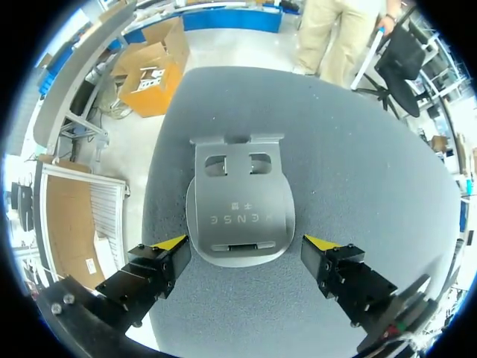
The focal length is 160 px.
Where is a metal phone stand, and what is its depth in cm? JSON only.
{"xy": [238, 202], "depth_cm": 10.1}
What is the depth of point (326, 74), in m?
0.879
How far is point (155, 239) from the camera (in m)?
0.116
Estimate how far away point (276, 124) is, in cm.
13.1
